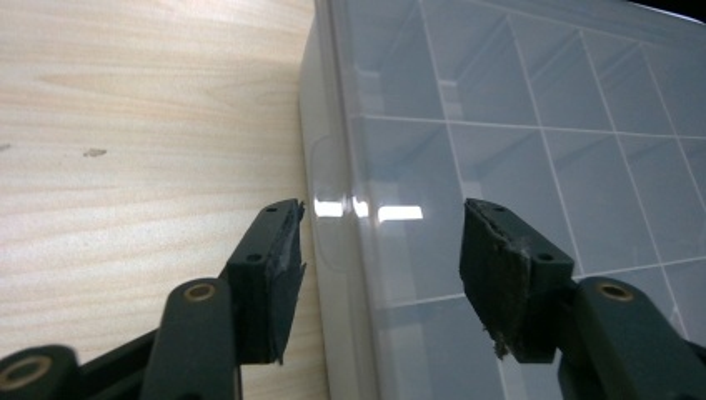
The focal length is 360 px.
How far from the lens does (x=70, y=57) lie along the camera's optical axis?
17.1cm

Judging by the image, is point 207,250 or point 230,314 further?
point 207,250

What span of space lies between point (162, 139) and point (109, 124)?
0.024m

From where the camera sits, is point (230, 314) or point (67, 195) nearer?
point (230, 314)

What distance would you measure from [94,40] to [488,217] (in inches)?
7.93

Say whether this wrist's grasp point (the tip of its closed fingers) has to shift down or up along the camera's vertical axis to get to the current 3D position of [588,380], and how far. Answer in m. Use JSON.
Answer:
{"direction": "down", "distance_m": 0.025}

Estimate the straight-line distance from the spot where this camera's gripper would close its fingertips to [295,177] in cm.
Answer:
9.6

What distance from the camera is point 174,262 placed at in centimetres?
16.2

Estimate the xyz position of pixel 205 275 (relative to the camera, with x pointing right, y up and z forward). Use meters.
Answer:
(-0.067, -0.035, 0.166)

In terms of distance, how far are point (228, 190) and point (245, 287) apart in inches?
4.75

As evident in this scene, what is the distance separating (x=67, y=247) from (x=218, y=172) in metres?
0.070

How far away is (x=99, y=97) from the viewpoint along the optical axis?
0.170 metres

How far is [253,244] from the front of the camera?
7.6cm

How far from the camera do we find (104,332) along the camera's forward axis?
0.145 m

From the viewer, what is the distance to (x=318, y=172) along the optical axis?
171mm

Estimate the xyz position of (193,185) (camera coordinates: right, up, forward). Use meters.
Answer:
(-0.077, 0.007, 0.175)

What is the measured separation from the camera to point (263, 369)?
0.162 meters

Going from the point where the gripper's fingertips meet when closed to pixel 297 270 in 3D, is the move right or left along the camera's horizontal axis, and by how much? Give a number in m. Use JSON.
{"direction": "left", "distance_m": 0.025}

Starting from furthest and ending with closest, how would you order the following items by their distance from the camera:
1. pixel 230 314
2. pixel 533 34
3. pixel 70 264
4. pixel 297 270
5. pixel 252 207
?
pixel 533 34, pixel 252 207, pixel 70 264, pixel 297 270, pixel 230 314

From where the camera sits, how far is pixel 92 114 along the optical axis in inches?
6.58

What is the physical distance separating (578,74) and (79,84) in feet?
0.928

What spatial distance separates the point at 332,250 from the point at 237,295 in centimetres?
9.6

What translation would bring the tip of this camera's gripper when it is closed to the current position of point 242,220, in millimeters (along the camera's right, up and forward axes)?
(-65, -4, 67)

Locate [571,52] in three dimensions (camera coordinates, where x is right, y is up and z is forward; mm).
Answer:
(143, 95, 232)

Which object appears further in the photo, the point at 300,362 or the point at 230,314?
the point at 300,362

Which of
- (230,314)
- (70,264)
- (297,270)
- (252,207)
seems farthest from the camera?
(252,207)

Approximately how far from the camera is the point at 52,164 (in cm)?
15.5
